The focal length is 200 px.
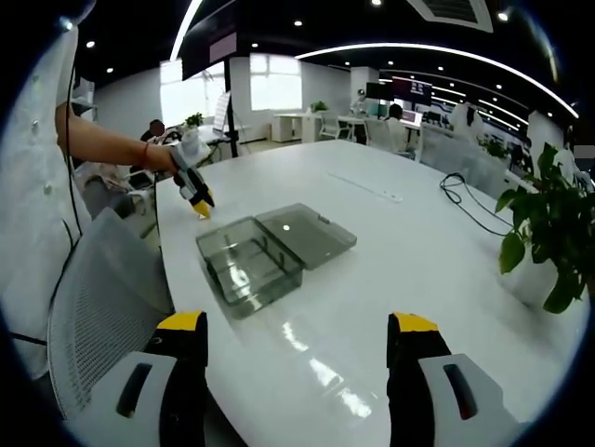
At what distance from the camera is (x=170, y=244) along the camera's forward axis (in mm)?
365

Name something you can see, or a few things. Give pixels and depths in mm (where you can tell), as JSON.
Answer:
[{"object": "box", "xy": [251, 265], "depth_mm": 321}, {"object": "mesh chair", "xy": [92, 298]}]

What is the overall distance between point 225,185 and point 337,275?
0.48 metres

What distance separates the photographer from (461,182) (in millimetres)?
724

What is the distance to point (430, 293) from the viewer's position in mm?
257

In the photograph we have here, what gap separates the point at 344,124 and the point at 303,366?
3.92 metres

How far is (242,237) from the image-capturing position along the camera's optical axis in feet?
1.20

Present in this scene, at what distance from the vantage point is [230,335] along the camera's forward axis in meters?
0.22

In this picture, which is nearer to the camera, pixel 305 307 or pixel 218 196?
pixel 305 307

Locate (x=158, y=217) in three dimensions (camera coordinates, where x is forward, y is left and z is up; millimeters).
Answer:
(457, 395, 30)

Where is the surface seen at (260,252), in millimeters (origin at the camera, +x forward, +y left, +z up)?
(348, 67, -44)

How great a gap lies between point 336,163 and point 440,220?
0.49 meters

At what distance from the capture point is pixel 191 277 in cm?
29.4

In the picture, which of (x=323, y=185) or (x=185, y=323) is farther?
(x=323, y=185)

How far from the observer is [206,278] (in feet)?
0.96

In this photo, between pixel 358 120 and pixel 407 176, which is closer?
pixel 407 176

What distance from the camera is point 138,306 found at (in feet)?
0.65

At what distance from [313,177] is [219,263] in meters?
0.44
